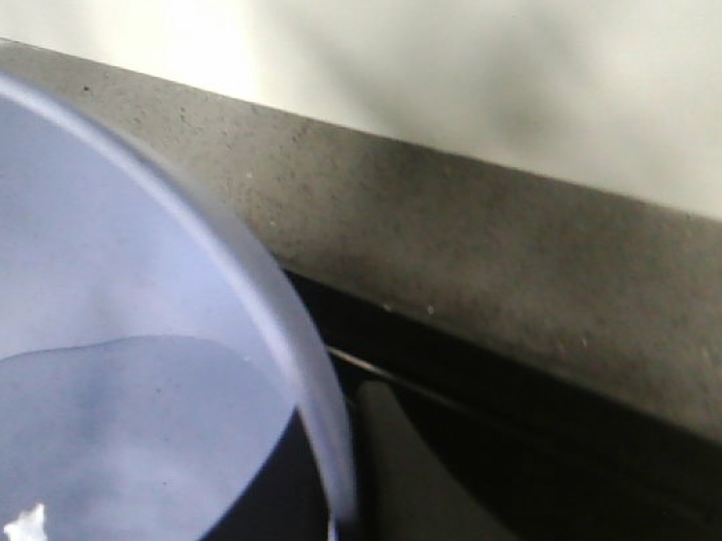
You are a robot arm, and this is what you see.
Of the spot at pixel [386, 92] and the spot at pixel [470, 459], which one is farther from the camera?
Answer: The spot at pixel [386, 92].
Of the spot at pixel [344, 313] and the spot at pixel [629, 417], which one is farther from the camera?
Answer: The spot at pixel [344, 313].
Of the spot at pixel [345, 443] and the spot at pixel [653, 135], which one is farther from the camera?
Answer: The spot at pixel [653, 135].
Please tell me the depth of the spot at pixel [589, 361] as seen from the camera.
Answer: 320 millimetres.
